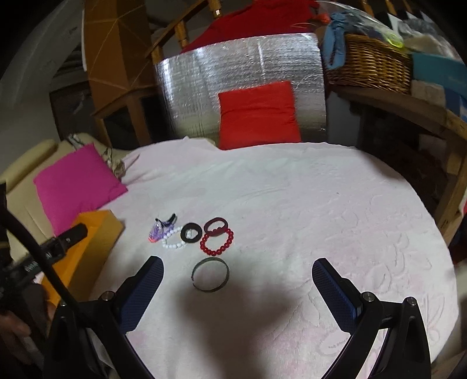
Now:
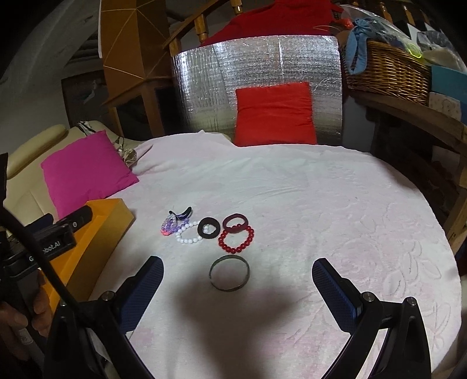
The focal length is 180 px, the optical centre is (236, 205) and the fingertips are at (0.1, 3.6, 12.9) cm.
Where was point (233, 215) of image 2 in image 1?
[213, 219]
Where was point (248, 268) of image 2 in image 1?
[228, 269]
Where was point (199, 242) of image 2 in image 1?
[183, 247]
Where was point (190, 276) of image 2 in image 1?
[175, 279]
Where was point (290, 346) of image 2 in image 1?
[269, 343]
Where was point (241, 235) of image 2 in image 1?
[221, 238]
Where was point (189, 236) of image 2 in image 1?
[174, 241]
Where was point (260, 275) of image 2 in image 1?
[240, 275]
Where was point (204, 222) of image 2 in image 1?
[186, 228]
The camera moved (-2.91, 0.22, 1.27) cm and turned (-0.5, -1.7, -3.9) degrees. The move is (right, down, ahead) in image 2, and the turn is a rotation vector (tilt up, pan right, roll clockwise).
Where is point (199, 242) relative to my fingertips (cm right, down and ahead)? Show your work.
Match in image 1: (183, 247)
Lens distortion: too large to triangulate
Depth by eye: about 31.5 cm
Right of the camera: about -6.7 cm
Down from the camera: about 6.8 cm
From the fingertips = (right, down, depth) - fingertips = (-6.7, 6.8, 31.5) - (0.1, 3.6, 12.9) = (-6.8, 3.2, 18.6) cm
Between the fingers? no
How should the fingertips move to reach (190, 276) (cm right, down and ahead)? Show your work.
Match in image 1: (175, 279)
Lens distortion: too large to triangulate
Depth by eye: about 25.8 cm
Right of the camera: about -7.2 cm
Down from the camera: about 11.1 cm
From the fingertips = (right, down, depth) - fingertips = (-7.2, 11.1, 25.8) - (0.1, 3.6, 12.9) = (-7.3, 7.5, 12.9) cm
Between the fingers? no
